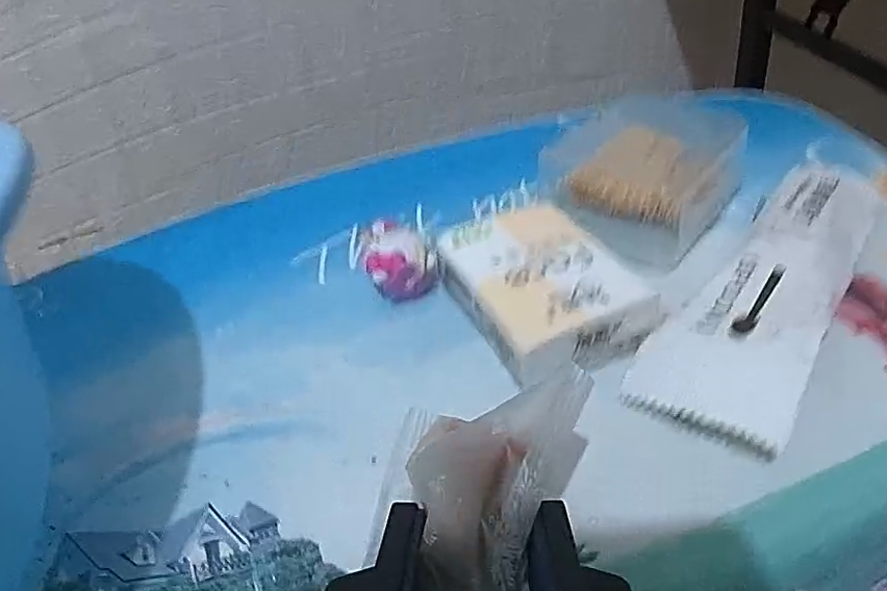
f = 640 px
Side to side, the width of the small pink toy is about 2.3 centimetres.
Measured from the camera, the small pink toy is 21.2 centimetres away.
